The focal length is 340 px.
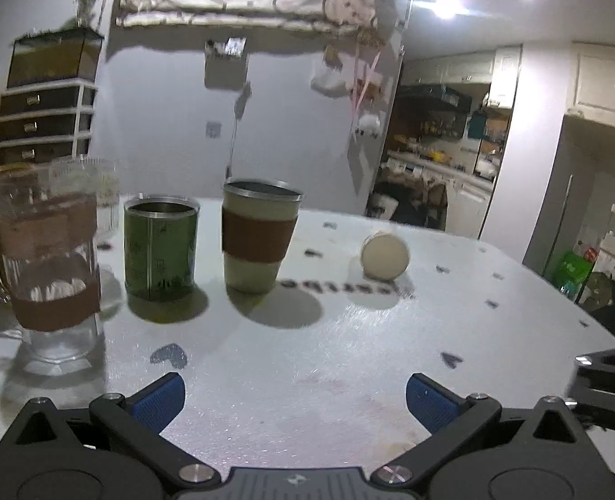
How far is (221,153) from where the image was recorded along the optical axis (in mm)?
1202

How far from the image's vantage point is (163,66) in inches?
40.03

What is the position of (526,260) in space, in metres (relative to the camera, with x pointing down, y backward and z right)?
(0.018, -1.685, 1.296)

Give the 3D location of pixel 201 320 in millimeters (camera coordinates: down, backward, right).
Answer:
(60, -278, -92)

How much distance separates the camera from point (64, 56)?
2.457ft

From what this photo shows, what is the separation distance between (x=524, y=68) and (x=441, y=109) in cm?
146.1

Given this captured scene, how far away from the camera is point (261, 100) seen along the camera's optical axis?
1161mm

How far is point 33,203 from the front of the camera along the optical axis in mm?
148

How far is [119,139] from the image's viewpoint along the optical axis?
3.516 feet

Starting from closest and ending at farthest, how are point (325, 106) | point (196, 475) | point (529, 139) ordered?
point (196, 475) < point (325, 106) < point (529, 139)

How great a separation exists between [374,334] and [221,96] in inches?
43.49

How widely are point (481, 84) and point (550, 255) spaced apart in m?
1.440

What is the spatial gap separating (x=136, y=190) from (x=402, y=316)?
3.735 ft

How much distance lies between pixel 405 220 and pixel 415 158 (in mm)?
1691

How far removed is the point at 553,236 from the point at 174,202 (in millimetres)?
2130

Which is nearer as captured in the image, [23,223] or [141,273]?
[23,223]

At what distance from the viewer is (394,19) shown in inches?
44.18

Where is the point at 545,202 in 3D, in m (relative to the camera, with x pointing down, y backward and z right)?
(-0.322, -1.560, 1.359)

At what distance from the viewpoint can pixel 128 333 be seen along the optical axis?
0.238 meters

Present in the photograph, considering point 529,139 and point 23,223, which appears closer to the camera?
point 23,223

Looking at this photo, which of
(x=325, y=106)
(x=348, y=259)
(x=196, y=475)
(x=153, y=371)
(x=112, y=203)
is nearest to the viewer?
(x=196, y=475)

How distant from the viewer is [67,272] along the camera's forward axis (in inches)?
6.96

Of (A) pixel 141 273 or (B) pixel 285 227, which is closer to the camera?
(A) pixel 141 273
